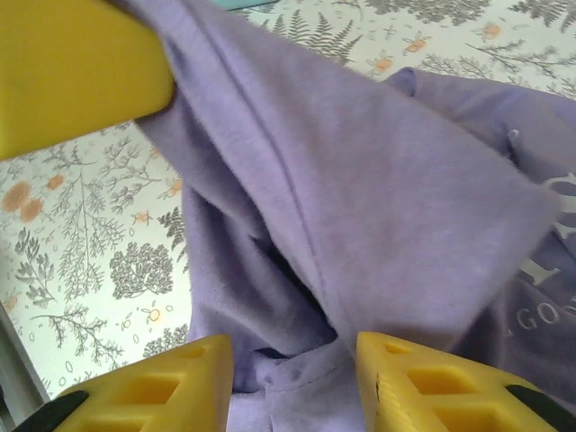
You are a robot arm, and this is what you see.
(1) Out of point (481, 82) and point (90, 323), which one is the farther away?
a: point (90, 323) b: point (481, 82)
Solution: a
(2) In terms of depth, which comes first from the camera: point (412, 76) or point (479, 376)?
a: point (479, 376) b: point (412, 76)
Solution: a
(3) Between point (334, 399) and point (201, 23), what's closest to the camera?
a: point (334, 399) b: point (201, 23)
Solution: b
